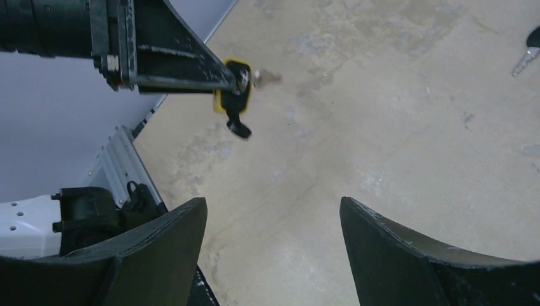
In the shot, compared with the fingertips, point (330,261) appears lower.
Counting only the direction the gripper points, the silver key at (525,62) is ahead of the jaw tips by 173 mm.
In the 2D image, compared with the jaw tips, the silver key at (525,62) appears higher.
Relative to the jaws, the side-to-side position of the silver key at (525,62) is 253 mm to the right.
